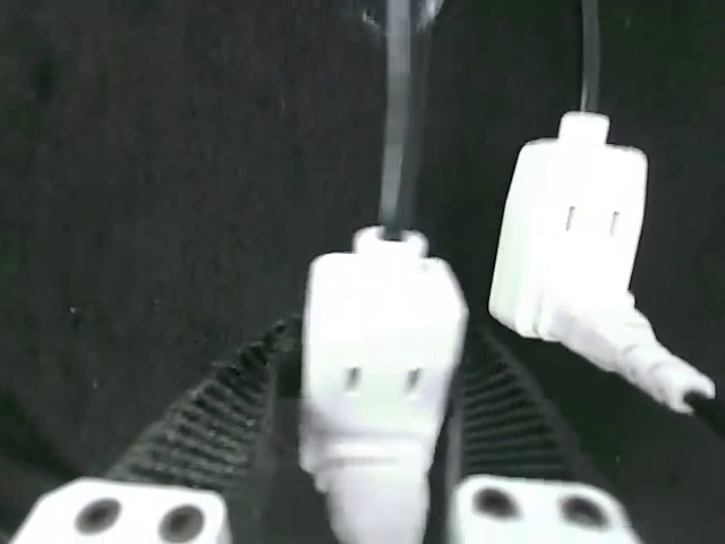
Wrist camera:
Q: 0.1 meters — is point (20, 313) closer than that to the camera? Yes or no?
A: no
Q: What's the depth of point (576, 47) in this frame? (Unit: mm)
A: 136 millimeters
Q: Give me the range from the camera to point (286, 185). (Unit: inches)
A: 5.2 inches
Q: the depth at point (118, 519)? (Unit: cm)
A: 7.2 centimeters
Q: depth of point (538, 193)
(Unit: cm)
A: 13.0 centimeters
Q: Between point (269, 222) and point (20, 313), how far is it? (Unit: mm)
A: 66 millimeters
